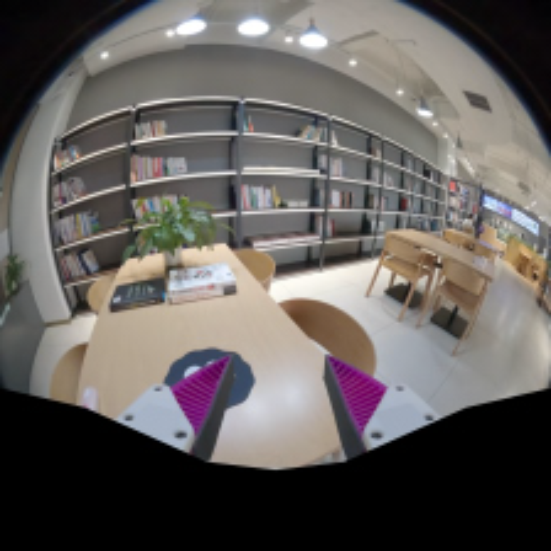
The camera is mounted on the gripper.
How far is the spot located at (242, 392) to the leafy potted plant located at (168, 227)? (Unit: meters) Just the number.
0.71
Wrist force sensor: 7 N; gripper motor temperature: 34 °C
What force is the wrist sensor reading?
The wrist force sensor reads 7 N.
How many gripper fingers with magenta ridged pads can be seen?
Two
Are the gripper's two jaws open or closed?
The gripper's jaws are open.
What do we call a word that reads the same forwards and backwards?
A palindrome
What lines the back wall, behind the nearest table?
Tall shelves holding books line the back wall.
